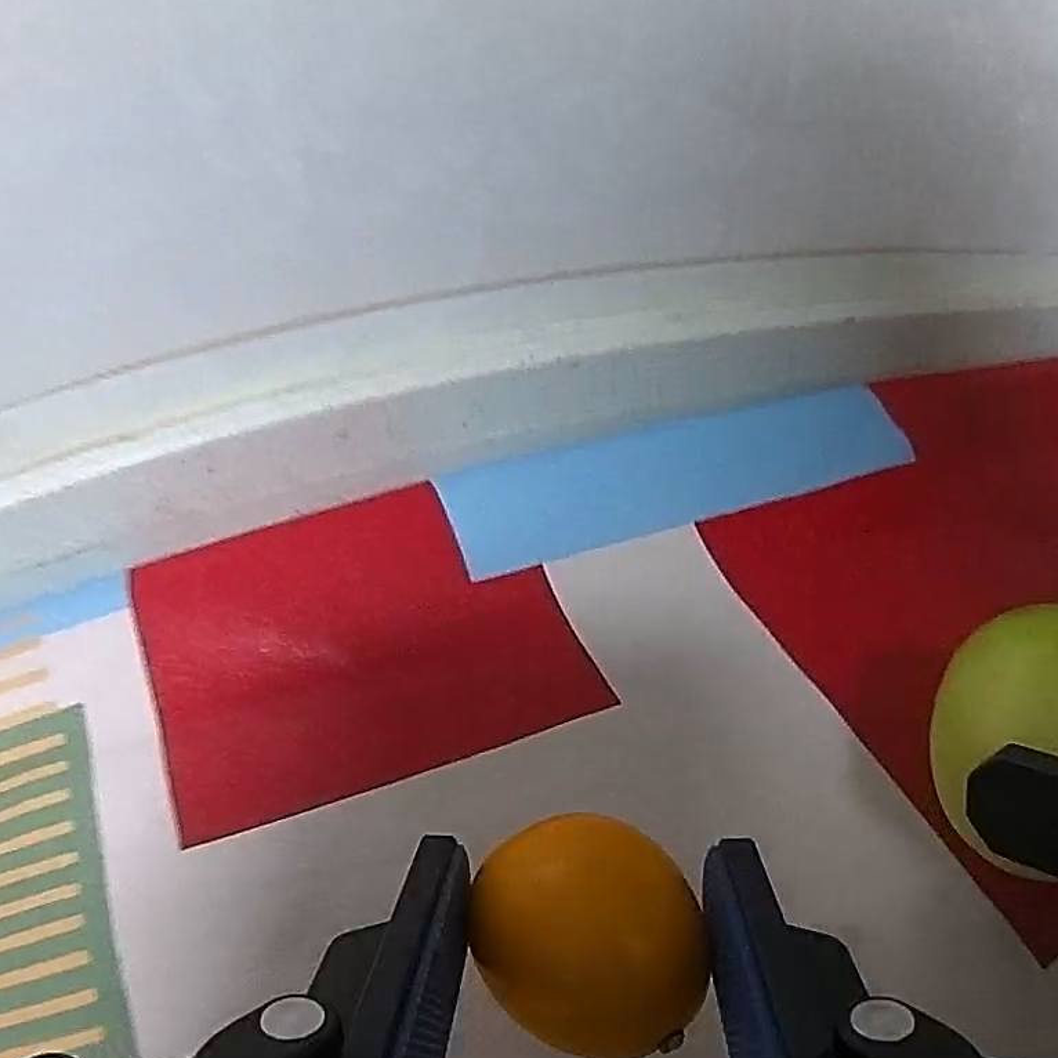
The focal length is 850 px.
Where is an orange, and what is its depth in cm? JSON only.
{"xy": [583, 926], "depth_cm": 10.6}
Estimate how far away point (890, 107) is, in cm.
23.5
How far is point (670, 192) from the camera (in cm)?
22.9
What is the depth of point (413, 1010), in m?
0.08
